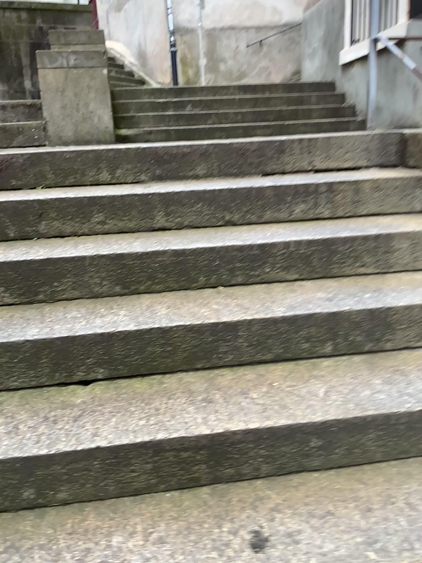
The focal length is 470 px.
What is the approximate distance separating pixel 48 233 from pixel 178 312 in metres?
0.73

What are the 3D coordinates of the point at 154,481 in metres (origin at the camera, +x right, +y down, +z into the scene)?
(-0.15, 0.54, 1.23)

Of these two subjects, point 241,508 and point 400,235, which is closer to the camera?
point 241,508

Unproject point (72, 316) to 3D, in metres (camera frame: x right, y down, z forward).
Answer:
(-0.45, 0.13, 1.53)

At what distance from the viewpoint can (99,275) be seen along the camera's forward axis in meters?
1.70

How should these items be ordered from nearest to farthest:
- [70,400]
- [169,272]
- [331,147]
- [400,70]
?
[70,400]
[169,272]
[331,147]
[400,70]

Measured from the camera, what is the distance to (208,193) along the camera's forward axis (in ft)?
6.50

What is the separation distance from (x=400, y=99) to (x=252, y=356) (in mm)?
3829

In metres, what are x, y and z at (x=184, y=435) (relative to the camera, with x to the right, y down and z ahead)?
(-0.06, 0.41, 1.20)

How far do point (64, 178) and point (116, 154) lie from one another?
266 millimetres

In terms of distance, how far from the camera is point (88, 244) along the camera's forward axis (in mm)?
1753

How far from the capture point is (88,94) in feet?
11.4

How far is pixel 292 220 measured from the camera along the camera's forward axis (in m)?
1.99

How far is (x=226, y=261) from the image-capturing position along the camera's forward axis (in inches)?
68.5

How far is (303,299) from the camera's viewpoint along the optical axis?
62.1 inches

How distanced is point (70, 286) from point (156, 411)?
63cm

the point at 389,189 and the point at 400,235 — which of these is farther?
the point at 389,189

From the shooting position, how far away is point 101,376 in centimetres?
147

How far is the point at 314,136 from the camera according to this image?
232 centimetres

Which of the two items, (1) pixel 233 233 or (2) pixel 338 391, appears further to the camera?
(1) pixel 233 233

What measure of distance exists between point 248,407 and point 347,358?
1.38 feet

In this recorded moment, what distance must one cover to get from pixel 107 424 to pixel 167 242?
0.74 metres

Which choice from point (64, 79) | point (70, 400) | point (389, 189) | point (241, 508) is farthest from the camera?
point (64, 79)
